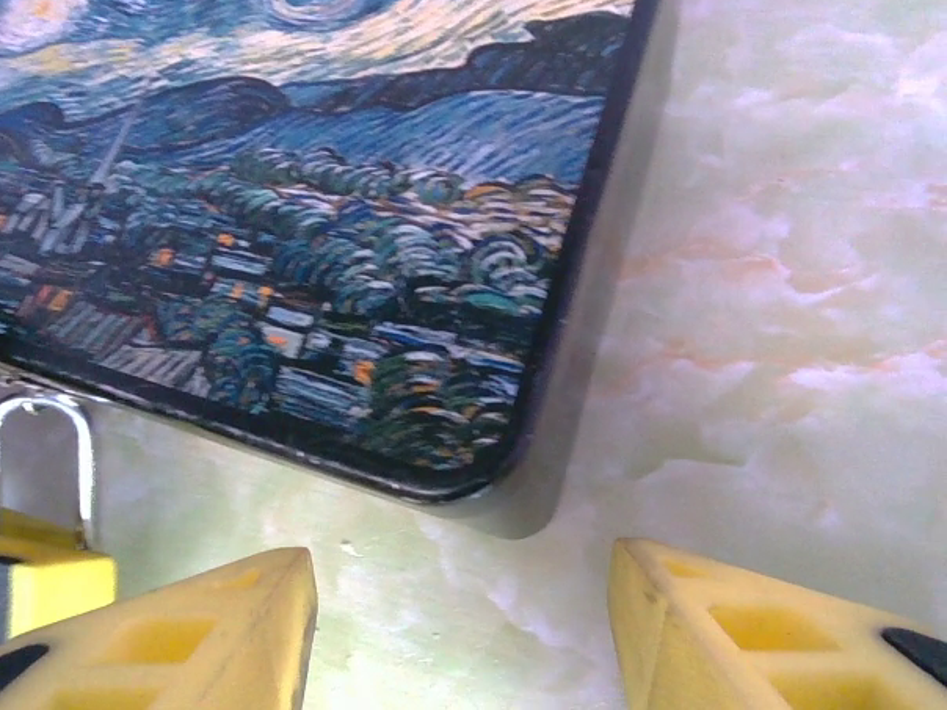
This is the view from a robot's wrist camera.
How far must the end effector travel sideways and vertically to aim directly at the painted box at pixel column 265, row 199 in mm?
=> 37 mm left / 47 mm up
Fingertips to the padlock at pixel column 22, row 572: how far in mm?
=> Approx. 101 mm
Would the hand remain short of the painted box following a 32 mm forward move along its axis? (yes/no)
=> Yes
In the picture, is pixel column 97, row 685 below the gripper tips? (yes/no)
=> Yes
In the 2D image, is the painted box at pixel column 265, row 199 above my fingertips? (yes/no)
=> Yes
